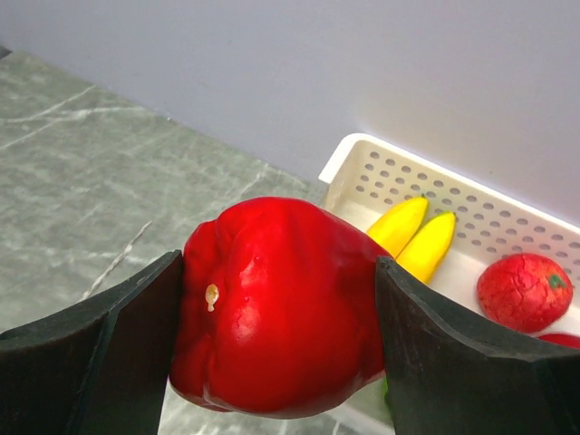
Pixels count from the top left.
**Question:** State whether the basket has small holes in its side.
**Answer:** Yes, its side is dotted with small holes.

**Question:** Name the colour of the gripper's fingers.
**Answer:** Black

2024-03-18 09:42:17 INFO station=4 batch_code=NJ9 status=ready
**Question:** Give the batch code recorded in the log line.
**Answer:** NJ9

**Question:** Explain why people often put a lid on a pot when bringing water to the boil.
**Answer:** The lid traps heat and steam, so the water boils sooner.

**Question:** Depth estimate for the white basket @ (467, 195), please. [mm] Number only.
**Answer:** 327

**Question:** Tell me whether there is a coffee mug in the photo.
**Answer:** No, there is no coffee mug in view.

